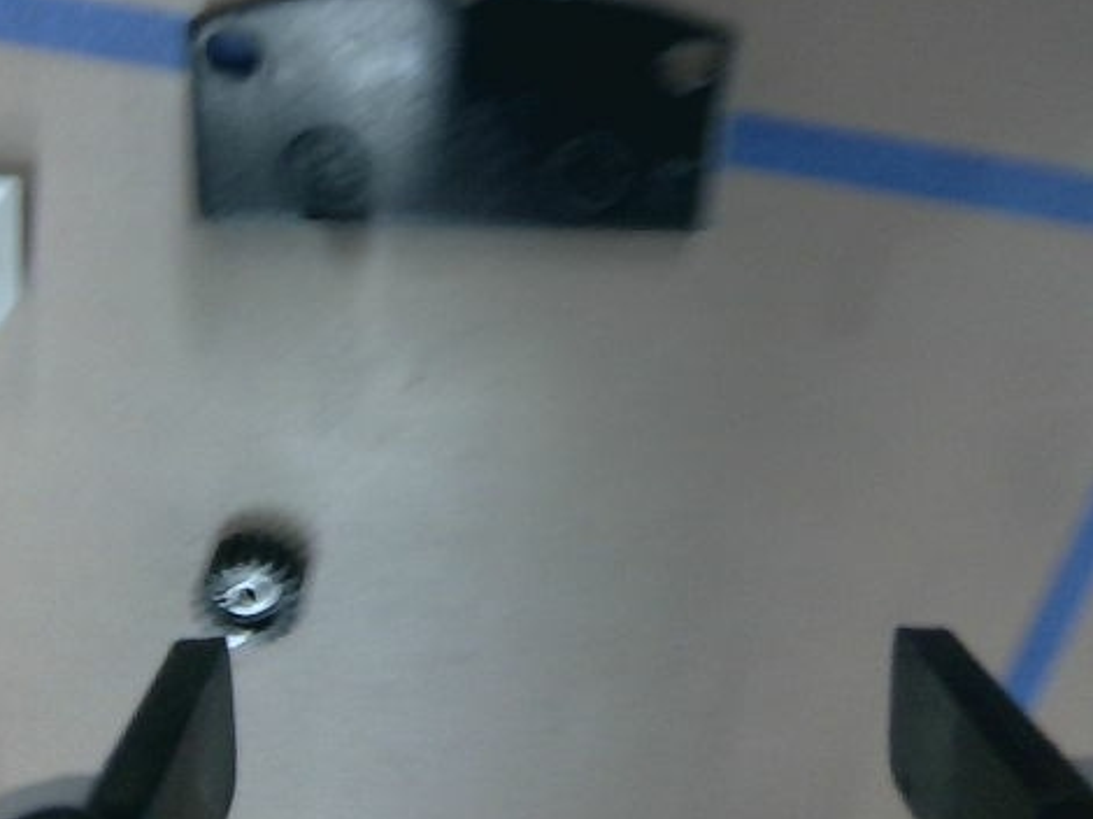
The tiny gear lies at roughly 21.5 cm from the camera.
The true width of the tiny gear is 1.9 cm.
